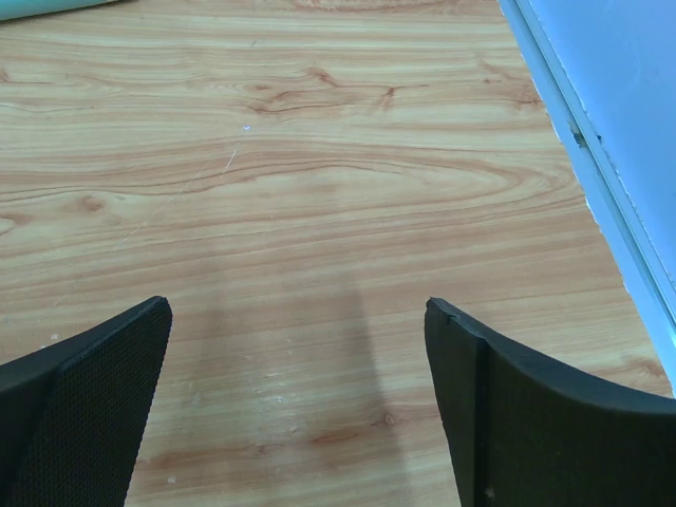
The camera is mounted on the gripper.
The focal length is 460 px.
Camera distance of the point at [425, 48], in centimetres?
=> 28.3 centimetres
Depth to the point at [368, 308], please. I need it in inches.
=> 8.2 inches
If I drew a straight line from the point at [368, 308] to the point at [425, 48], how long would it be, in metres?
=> 0.175 metres
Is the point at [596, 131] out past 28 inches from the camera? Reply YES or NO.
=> NO
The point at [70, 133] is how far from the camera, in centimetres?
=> 20.5 centimetres
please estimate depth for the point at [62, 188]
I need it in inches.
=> 7.7 inches
